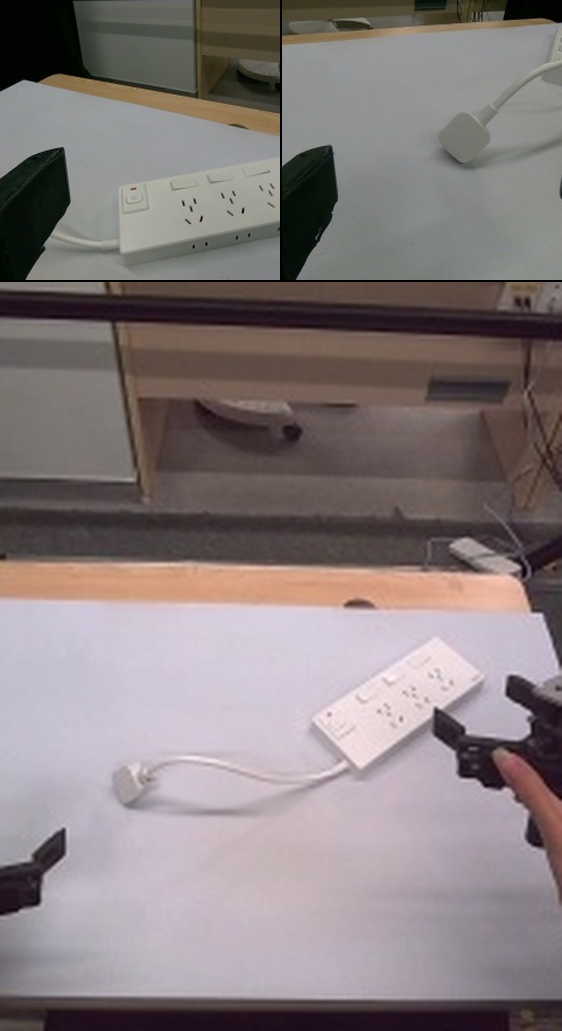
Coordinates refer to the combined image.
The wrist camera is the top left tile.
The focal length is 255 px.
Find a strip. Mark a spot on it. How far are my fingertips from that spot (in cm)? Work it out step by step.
Where the fingertips would meet: pixel (181, 154), depth ≈ 11.2 cm
Strip: pixel (212, 207), depth ≈ 26.5 cm
Forward = object depth - fingertip depth = 26.5 - 11.2 = 15.3 cm
Right of the fingertips ≈ 4.5 cm
Down from the fingertips ≈ 6.4 cm
Total distance = √(forward² + right² + down²) = √(15.3² + 4.5² + 6.4²) = 17.2 cm
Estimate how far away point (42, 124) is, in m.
0.478
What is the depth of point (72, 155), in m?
0.393
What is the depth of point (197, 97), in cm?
169.0
